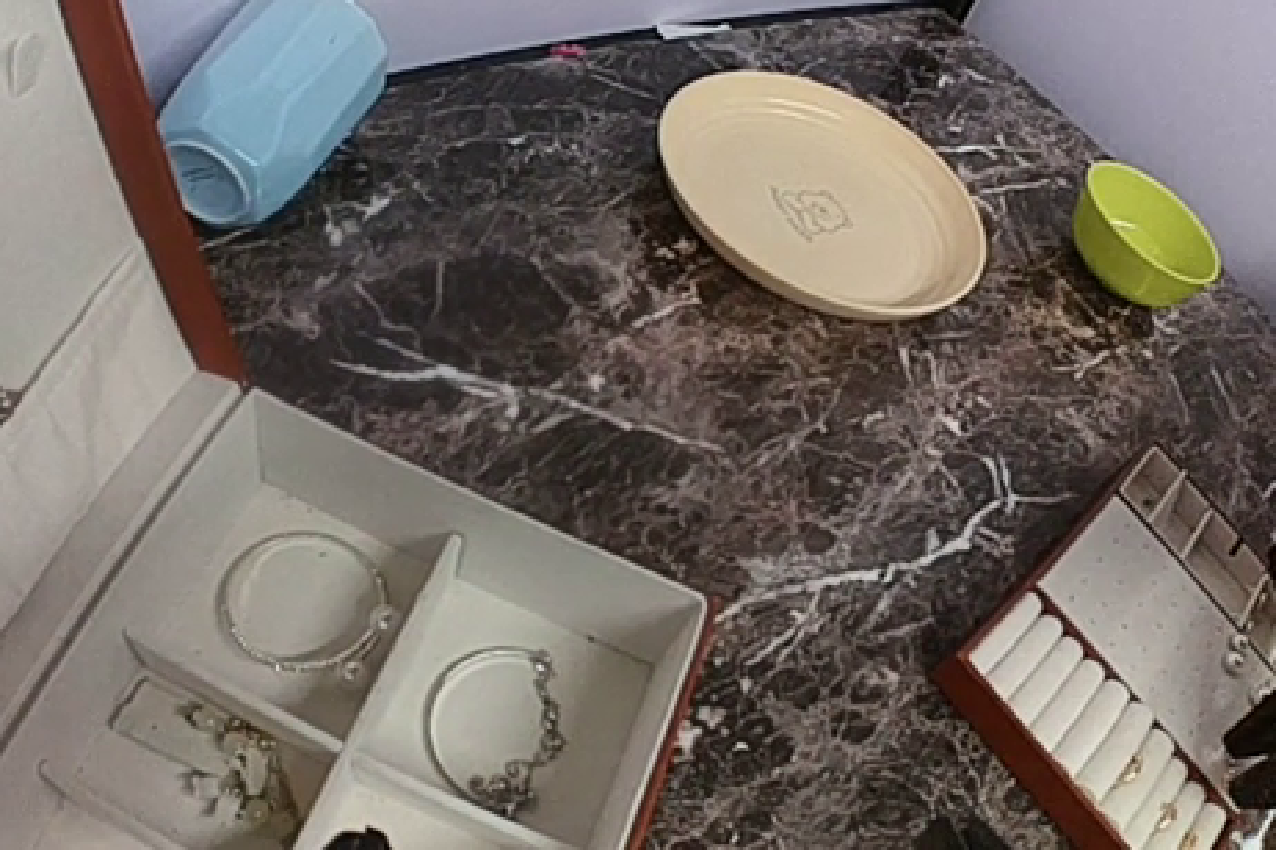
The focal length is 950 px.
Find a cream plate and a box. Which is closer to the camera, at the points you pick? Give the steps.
Cream plate: at (802, 183), depth: about 54.4 cm
Box: at (9, 647), depth: about 21.8 cm
Compare the depths: 21.8 < 54.4
Closer: box
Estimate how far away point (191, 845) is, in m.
0.247
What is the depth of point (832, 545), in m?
0.396
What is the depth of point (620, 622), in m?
0.314
